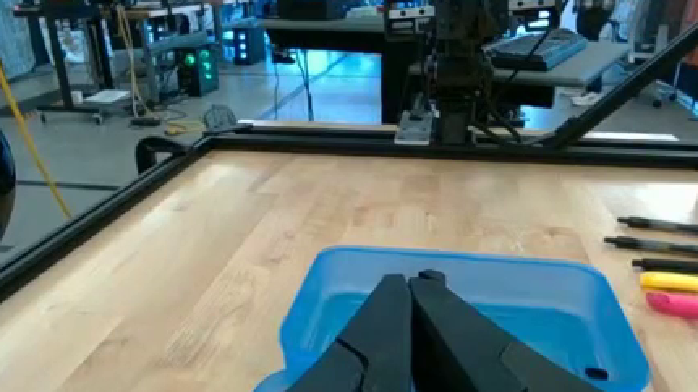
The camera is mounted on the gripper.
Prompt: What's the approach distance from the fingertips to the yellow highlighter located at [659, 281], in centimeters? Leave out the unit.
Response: 29.0

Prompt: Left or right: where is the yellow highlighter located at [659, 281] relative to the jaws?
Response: right

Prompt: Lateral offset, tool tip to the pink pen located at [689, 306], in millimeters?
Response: right 249

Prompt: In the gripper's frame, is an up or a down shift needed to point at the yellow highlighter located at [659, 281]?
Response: down

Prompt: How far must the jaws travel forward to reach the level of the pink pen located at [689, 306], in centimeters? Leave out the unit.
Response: 25.3

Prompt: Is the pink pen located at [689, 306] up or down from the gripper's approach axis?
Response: down

